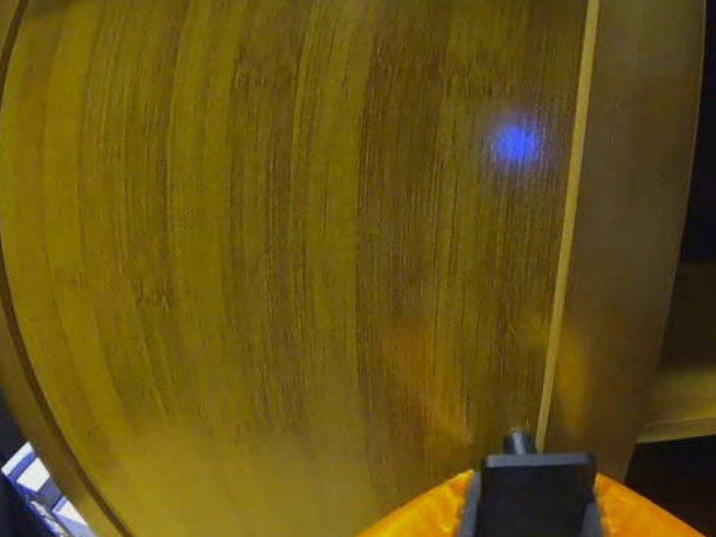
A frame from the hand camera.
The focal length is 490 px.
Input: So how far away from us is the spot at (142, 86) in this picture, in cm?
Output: About 13.3 centimetres
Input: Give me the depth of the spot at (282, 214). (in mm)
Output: About 139 millimetres
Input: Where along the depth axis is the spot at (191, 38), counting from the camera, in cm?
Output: About 12.6 centimetres
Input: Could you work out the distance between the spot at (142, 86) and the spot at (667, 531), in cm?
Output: About 20.1 centimetres
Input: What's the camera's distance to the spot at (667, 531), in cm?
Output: About 8.1 centimetres
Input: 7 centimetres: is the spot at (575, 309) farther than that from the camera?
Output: Yes
